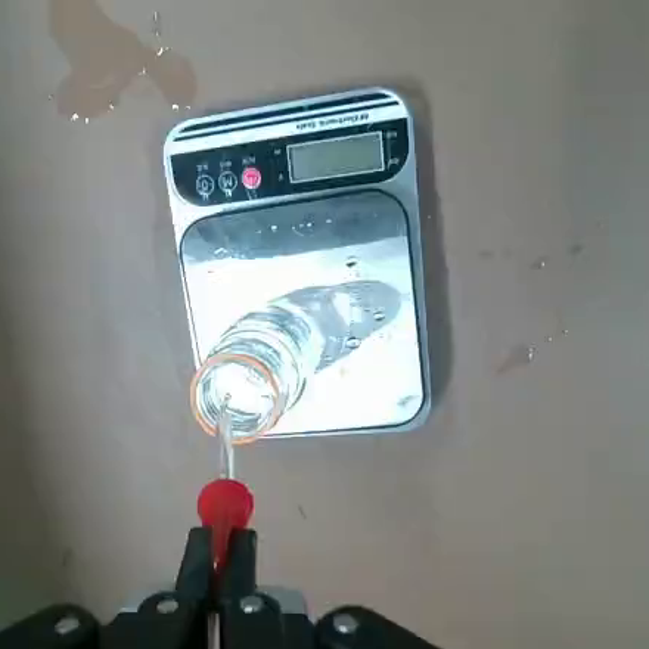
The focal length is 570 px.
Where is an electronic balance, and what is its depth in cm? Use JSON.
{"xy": [295, 192], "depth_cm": 33.6}
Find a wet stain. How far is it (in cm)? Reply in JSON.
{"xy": [105, 52], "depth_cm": 35.8}
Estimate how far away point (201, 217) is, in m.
0.348
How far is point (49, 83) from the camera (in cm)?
37.0
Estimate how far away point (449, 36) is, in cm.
31.8
